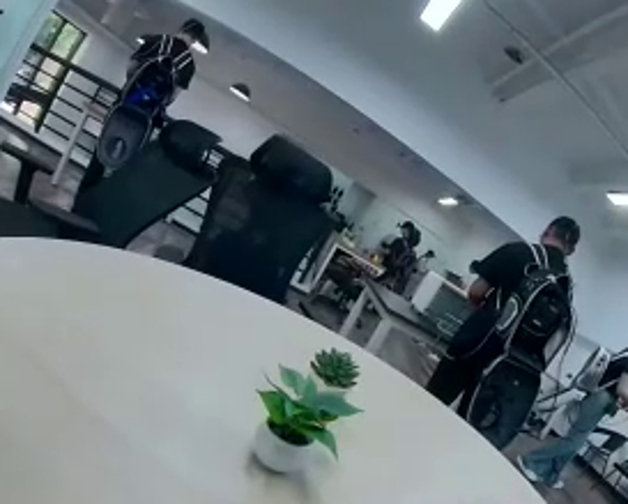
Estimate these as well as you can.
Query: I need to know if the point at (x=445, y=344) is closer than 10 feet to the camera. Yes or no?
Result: yes
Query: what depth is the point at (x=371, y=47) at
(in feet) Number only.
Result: 12.8
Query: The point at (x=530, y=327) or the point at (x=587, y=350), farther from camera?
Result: point at (x=587, y=350)
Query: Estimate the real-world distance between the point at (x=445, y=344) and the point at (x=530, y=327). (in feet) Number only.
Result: 1.6
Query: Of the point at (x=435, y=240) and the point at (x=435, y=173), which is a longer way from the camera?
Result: point at (x=435, y=240)
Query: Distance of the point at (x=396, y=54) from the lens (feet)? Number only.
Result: 12.8
